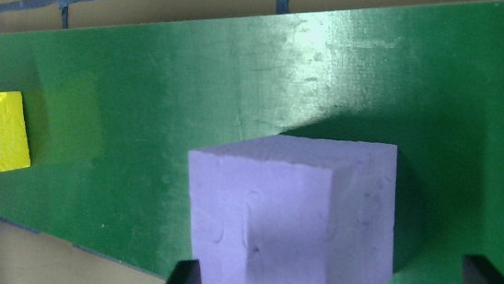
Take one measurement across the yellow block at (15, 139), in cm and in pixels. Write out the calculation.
True size ≈ 5.7 cm
Opposite edges: (15, 92), (15, 169)
Apparent size = 169 − 92 = 77 px
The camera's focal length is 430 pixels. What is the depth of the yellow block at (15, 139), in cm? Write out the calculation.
Depth = focal length × true size ÷ apparent size = 430 × 5.7 ÷ 77 = 31.8 cm
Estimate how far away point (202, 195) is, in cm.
16.0
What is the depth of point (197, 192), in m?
0.161
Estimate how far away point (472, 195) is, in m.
0.164
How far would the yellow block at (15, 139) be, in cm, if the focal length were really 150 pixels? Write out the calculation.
Depth = focal length × true size ÷ apparent size = 150 × 5.7 ÷ 77 = 11.1 cm
